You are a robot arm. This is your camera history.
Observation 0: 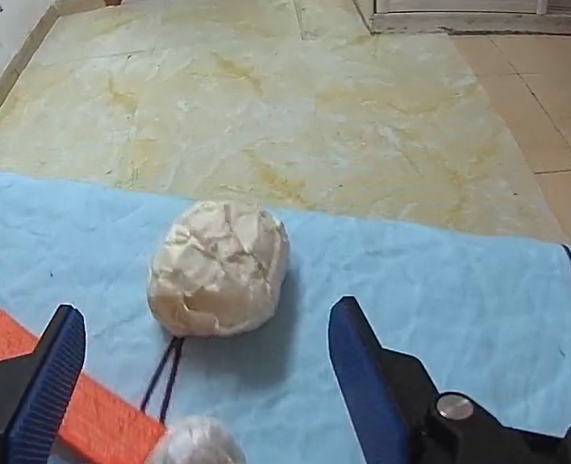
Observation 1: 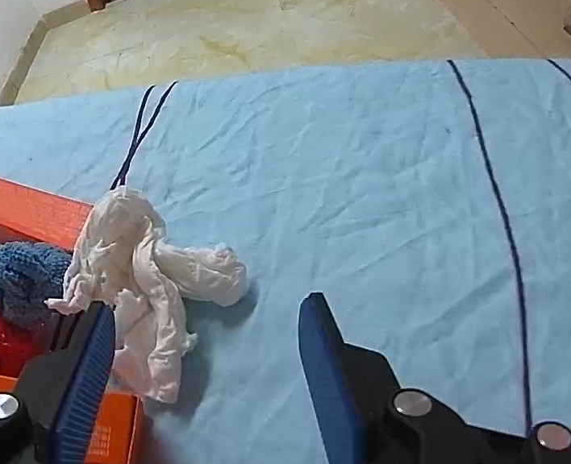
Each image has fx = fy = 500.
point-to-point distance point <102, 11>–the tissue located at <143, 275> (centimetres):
248.7
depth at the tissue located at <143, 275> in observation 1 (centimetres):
16.0
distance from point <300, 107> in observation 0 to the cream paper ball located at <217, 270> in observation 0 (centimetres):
142.8
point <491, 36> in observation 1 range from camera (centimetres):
149.1
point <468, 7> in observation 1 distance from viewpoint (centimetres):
162.0
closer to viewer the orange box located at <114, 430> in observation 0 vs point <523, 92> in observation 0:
orange box located at <114, 430> in observation 0
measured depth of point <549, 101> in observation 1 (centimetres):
20.5
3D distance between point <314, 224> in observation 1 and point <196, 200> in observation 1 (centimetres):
5.4
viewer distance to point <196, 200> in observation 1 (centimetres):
21.0
